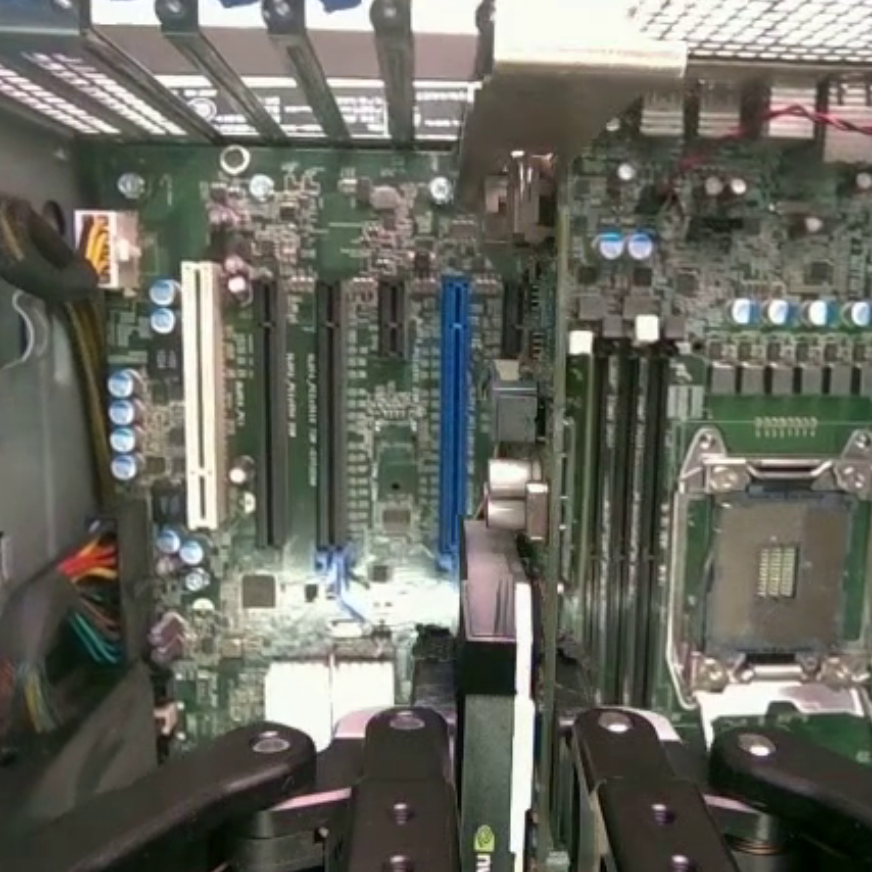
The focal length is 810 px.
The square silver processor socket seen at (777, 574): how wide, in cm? Around 7.2 cm, I'd say.
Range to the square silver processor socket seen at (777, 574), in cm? It's 28.4 cm away.
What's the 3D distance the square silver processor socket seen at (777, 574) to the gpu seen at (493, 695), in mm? Close to 195 mm.
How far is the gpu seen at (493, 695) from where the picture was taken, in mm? Estimated at 122 mm.
